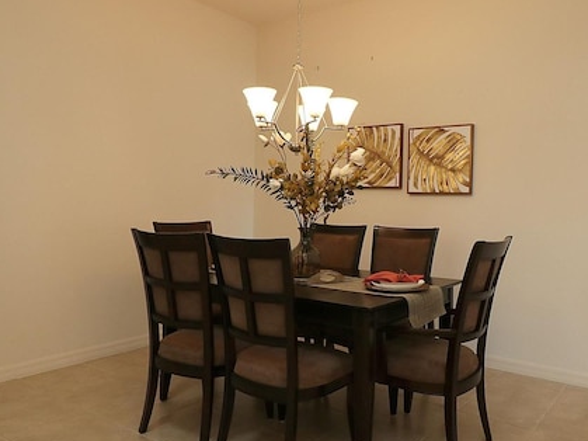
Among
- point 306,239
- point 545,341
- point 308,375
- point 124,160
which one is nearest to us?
point 308,375

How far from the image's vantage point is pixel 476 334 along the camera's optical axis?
228 centimetres

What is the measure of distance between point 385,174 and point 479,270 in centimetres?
205

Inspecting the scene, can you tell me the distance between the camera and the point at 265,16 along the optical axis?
4805 millimetres

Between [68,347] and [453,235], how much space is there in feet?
9.63

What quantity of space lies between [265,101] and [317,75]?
200 cm

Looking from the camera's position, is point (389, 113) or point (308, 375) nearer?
point (308, 375)

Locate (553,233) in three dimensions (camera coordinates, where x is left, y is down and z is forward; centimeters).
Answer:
(-176, 9, 325)

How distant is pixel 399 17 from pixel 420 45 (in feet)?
1.04

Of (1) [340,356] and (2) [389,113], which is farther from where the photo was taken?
(2) [389,113]

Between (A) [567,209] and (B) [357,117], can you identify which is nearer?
(A) [567,209]

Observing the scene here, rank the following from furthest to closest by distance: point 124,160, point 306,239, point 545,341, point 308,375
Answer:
point 124,160, point 545,341, point 306,239, point 308,375

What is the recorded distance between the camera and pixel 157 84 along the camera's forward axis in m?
4.27

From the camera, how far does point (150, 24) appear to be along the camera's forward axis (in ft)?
13.8

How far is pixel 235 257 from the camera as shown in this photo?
2.15 meters

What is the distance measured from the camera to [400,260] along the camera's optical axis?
10.4ft

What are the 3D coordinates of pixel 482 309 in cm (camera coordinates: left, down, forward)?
(-90, 42, 231)

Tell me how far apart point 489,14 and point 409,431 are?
2890 millimetres

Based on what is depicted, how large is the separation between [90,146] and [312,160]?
2.01 m

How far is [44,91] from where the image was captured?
3.61 metres

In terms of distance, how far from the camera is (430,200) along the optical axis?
151 inches

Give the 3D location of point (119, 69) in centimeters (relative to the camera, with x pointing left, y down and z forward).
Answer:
(132, -115, 402)

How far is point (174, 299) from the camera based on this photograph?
2.48 m
